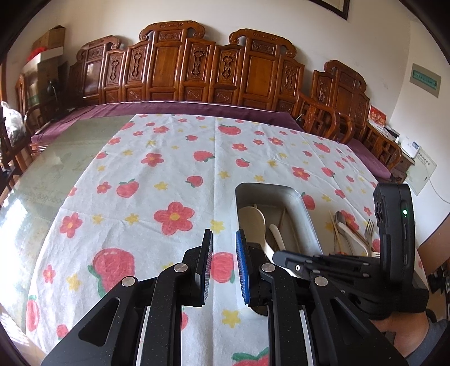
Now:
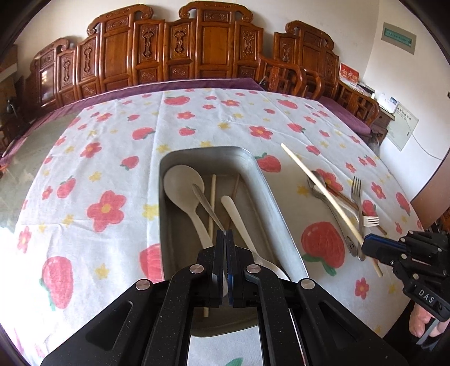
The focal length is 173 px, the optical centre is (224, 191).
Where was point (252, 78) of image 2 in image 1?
[289, 113]
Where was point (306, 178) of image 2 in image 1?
[332, 216]
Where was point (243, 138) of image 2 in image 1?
[288, 177]
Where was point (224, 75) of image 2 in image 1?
[264, 106]
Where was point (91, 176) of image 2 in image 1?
[156, 185]
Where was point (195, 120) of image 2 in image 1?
[249, 154]
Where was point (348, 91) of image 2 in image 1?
[375, 134]
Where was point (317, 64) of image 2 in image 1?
[349, 105]
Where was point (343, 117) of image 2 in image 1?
[367, 162]
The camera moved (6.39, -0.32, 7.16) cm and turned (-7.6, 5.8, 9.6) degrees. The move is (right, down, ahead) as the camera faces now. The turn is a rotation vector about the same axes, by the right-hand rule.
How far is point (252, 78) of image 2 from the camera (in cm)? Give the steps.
Match in image 1: (289, 113)
Lens distortion: too large to triangulate
Estimated depth ≈ 107.9 cm
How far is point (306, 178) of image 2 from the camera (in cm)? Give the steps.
Match in image 1: (332, 216)
Lens distortion: too large to triangulate
Estimated depth ≈ 28.9 cm
